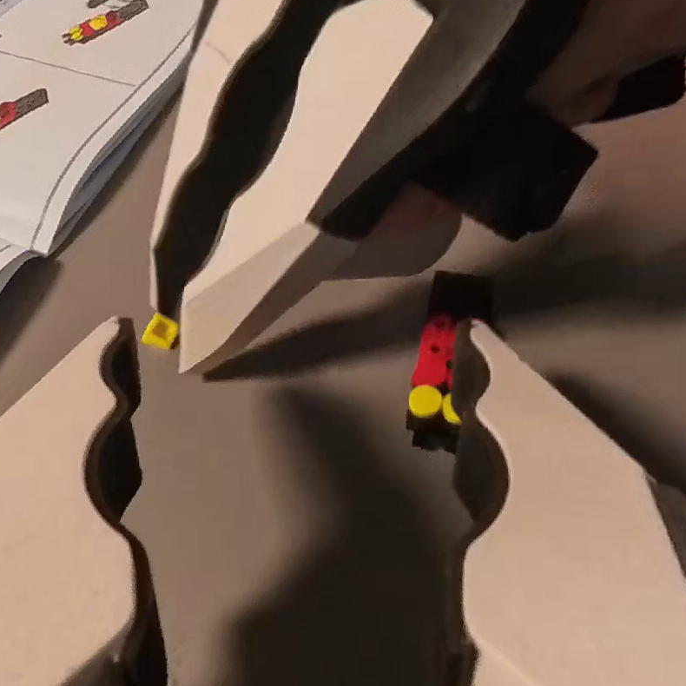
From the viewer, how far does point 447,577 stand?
0.155 metres

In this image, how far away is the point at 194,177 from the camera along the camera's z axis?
0.558ft

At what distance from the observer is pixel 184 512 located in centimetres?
16.6

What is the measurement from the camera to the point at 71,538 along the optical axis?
0.261 feet

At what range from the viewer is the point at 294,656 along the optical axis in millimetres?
147

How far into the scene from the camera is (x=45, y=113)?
0.232 m

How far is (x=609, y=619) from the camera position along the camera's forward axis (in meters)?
0.073

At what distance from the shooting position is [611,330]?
189mm
